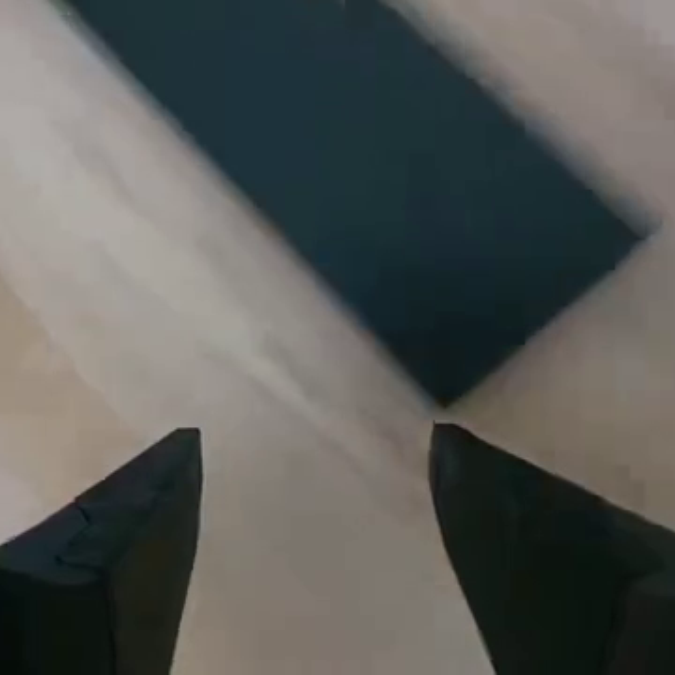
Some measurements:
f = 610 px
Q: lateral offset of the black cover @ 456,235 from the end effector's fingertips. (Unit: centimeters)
Right 2.8 centimeters
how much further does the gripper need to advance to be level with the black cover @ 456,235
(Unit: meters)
0.024 meters
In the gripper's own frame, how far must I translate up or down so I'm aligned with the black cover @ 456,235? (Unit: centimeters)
Up 3.3 centimeters
